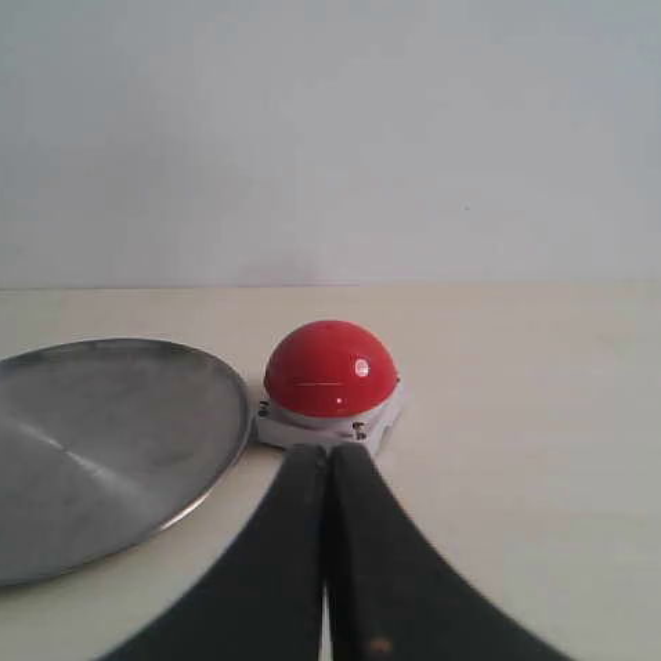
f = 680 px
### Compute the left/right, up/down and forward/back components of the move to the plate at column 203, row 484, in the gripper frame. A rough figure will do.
7 cm left, then 19 cm down, then 27 cm forward.

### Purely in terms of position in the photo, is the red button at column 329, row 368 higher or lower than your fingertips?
Higher.

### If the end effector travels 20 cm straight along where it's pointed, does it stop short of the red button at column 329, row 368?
Yes.

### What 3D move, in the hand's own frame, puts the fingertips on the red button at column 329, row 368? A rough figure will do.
1 cm right, then 12 cm down, then 31 cm forward.

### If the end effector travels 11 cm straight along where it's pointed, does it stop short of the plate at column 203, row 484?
Yes.

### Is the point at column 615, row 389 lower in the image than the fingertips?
No.

